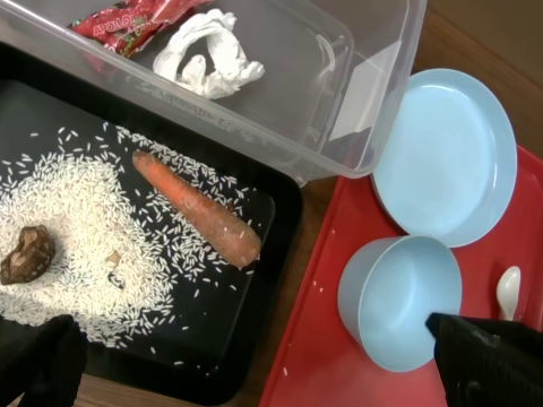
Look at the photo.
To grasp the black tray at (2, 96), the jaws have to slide left.
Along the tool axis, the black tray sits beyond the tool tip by 0.216 metres.
